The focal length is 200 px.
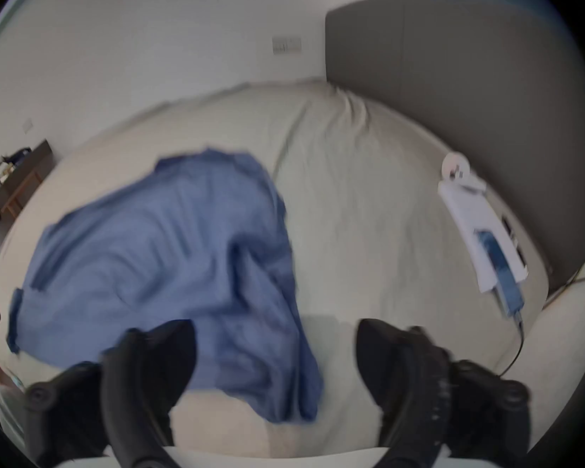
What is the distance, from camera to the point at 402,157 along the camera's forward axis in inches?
15.42

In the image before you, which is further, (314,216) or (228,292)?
(314,216)

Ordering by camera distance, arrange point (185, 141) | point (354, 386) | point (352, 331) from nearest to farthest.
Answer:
point (354, 386)
point (352, 331)
point (185, 141)

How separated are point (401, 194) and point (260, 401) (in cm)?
35.0

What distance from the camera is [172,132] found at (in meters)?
0.540

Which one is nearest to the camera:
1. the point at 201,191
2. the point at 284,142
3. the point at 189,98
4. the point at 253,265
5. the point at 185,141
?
the point at 253,265

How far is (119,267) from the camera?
0.713 feet

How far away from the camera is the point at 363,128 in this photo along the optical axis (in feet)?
1.606

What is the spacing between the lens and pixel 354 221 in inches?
10.63

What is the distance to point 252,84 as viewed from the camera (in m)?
1.023

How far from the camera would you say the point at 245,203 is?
10.96 inches

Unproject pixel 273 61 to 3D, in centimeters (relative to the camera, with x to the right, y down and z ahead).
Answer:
(-9.5, -106.2, 93.5)

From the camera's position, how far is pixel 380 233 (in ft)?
0.843

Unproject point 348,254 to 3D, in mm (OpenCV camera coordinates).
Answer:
(69, 25, 238)

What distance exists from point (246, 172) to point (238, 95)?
2.563ft

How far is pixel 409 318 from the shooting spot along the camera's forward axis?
18.5 centimetres

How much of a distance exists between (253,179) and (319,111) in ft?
1.462

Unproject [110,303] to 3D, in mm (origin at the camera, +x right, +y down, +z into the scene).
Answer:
(-241, 95, 182)

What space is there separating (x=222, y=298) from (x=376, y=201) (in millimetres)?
258

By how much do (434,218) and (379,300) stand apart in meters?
0.182

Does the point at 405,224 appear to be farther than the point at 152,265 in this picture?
Yes

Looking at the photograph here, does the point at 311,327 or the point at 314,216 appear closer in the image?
the point at 311,327

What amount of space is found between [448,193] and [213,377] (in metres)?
0.461
